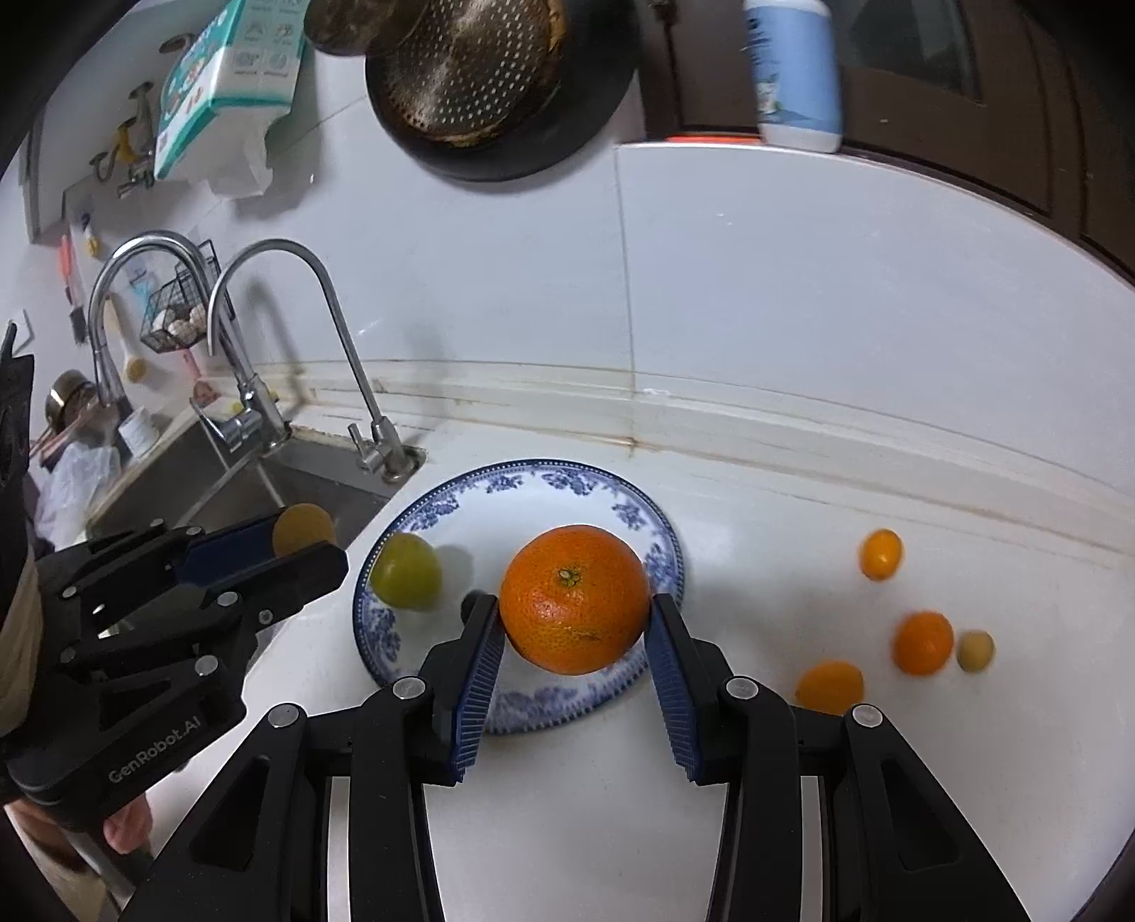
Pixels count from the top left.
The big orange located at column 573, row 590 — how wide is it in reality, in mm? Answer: 39 mm
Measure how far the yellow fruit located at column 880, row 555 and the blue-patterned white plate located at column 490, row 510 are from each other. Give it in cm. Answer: 28.2 cm
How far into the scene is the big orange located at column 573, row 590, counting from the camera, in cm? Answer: 10.4 cm
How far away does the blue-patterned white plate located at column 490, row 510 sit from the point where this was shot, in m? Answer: 0.332 m
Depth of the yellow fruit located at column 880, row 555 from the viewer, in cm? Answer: 23.0 cm
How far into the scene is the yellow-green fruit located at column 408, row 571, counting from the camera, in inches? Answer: 9.8 in
